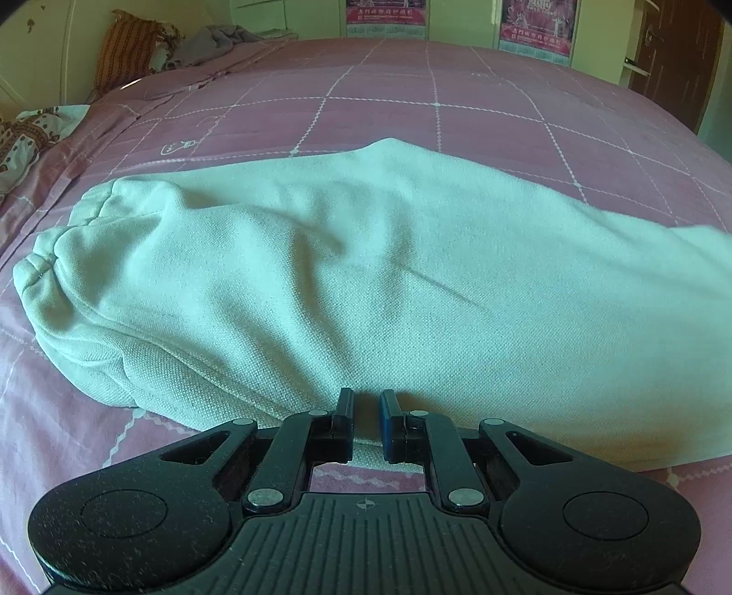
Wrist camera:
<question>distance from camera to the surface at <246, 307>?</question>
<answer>18.1 centimetres.</answer>
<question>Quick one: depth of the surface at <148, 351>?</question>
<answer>15.3 centimetres.</answer>
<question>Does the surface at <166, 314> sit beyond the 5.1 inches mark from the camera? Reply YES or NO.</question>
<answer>YES.</answer>
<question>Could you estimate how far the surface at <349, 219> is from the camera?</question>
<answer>23.7 centimetres.</answer>
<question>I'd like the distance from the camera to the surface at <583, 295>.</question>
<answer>18.8 centimetres.</answer>
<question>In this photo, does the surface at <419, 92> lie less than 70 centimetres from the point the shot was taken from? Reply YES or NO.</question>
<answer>YES.</answer>
